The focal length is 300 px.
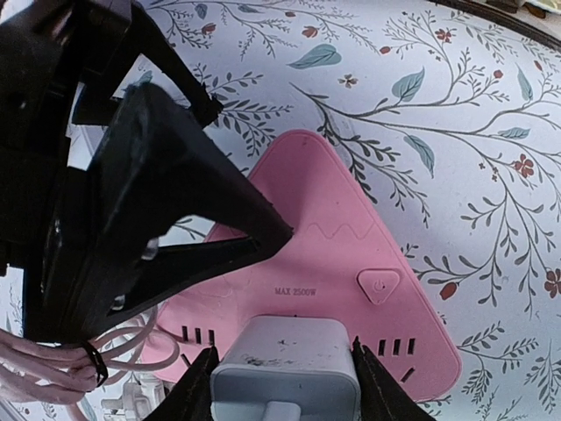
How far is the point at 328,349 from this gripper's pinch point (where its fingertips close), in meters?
0.019

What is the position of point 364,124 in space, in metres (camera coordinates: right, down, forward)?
(0.047, -0.048, 0.162)

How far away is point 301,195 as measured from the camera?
11.4 centimetres

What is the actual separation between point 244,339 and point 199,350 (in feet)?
0.140

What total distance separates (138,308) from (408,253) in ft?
0.420

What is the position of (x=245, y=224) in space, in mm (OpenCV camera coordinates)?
(-9, 4, 78)

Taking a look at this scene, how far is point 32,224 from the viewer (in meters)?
0.050

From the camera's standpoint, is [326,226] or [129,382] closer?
[326,226]

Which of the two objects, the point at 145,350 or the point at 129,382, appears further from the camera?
the point at 129,382

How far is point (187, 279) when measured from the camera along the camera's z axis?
0.277 feet

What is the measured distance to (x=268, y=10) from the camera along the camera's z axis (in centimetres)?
19.0

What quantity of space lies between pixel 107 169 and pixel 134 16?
0.102 metres

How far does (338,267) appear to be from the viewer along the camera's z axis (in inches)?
4.34

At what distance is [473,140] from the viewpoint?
0.496ft

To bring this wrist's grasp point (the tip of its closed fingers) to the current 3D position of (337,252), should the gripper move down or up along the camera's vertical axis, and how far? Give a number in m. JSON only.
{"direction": "up", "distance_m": 0.036}

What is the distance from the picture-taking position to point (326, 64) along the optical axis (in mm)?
174

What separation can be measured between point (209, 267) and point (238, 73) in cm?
14.0

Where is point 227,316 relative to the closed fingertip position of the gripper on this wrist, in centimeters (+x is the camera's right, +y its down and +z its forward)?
(-2.4, -0.8, 2.3)

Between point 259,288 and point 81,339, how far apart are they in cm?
6.9

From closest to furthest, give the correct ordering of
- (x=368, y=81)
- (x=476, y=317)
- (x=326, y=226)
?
(x=326, y=226) < (x=476, y=317) < (x=368, y=81)

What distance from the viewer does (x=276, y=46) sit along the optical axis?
0.182 meters

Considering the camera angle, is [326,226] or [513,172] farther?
[513,172]

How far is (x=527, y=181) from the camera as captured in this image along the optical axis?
141 millimetres

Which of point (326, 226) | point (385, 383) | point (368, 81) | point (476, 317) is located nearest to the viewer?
point (385, 383)

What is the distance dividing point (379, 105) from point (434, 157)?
44 mm

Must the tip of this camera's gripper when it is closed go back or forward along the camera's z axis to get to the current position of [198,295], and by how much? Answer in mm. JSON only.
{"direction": "forward", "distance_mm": 25}

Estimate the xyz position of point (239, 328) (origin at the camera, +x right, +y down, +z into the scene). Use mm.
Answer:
(-17, 49, 116)
